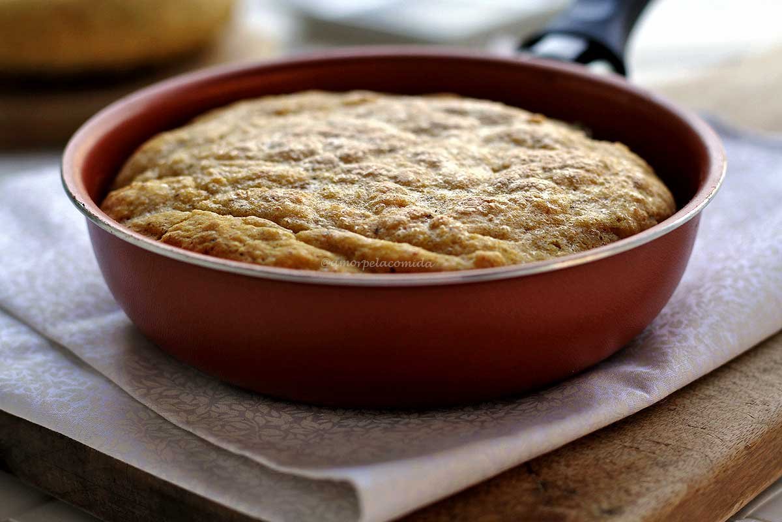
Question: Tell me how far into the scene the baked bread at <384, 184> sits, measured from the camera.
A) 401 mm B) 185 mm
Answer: A

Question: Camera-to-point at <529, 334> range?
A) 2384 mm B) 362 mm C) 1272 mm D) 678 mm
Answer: B

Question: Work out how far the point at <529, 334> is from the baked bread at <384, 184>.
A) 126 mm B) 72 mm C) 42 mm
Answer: B

